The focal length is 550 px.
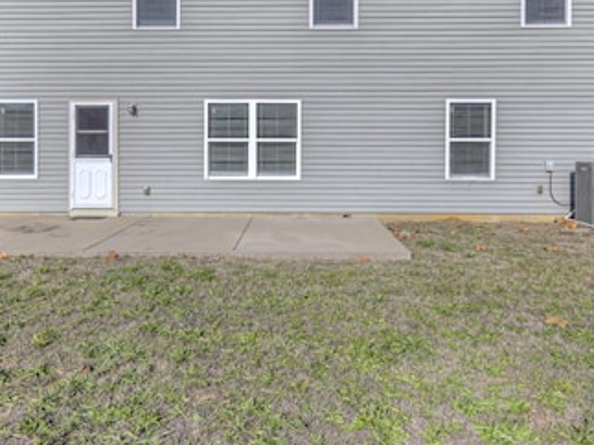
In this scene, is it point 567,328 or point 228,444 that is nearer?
point 228,444

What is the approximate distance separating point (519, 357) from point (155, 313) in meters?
2.85

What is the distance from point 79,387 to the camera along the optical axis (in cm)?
342

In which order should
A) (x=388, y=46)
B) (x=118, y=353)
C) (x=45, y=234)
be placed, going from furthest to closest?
(x=388, y=46), (x=45, y=234), (x=118, y=353)

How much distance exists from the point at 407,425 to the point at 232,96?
7.94 m

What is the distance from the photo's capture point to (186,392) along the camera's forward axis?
11.0ft

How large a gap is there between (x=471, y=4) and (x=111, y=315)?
8362mm

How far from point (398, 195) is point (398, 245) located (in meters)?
2.91

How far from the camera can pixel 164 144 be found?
1010 centimetres

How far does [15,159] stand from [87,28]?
2.79 m

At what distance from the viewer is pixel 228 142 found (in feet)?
33.2

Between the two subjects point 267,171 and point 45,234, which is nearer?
point 45,234

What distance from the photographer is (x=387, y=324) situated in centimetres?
457

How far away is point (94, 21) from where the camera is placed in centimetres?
985

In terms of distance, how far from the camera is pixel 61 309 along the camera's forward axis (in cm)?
488

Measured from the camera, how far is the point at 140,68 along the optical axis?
9.95 metres

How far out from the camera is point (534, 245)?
315 inches

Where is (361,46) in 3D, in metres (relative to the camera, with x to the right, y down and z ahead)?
(1.18, -3.24, 9.89)

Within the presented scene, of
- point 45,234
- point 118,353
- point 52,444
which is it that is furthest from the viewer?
point 45,234

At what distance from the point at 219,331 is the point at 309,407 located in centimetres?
135

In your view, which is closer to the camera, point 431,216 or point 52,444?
point 52,444

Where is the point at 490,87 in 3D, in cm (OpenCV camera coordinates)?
(350, -248, 993)

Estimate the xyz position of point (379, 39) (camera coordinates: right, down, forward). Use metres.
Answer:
(1.51, -3.37, 9.87)
